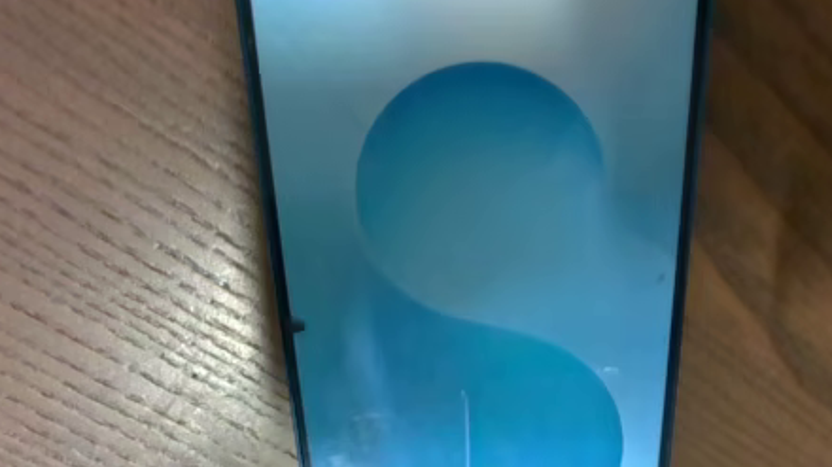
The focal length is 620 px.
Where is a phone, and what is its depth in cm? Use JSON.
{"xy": [473, 78], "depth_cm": 10.2}
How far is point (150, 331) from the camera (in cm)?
11.9
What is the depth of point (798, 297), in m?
0.130
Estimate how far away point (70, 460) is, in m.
0.125
